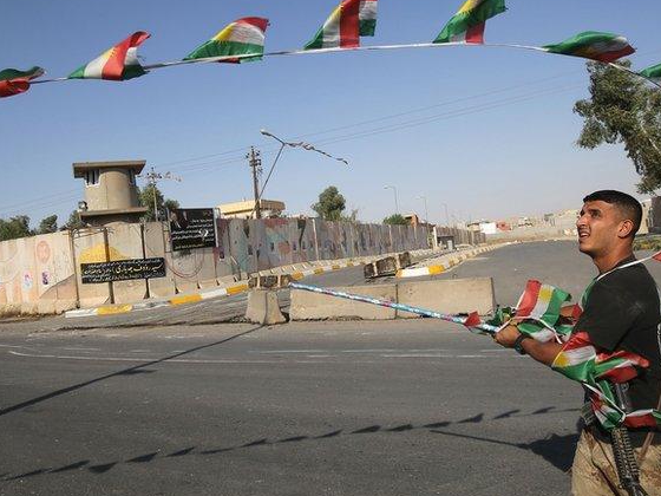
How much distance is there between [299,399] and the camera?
24.4 feet

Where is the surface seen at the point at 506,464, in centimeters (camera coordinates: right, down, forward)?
(128, 158, 471)

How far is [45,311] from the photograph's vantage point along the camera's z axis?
28754 millimetres

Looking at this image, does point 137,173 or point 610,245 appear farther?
point 137,173

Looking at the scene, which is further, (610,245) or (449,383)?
(449,383)

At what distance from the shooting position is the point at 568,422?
5.65 metres

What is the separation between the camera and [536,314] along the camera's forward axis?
330cm

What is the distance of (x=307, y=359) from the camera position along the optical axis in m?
10.5

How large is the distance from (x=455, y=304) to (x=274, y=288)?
430cm

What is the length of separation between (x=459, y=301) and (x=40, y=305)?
21640mm

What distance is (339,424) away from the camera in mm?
6214

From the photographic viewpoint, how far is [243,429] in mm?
6281

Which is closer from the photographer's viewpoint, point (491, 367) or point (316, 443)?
point (316, 443)

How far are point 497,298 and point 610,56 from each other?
1282 cm

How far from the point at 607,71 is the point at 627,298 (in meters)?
37.0

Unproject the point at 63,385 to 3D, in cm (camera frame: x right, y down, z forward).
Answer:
(-396, 204, 954)

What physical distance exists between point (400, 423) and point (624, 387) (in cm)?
367

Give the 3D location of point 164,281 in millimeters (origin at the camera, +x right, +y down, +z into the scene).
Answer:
(-7577, 1543, 29469)

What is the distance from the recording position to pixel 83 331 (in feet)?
64.9

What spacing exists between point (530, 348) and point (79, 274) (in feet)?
92.3

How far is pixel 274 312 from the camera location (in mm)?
16641

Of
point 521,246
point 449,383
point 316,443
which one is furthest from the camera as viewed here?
point 521,246

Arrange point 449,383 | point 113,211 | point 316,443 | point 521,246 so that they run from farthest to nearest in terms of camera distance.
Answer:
point 521,246
point 113,211
point 449,383
point 316,443
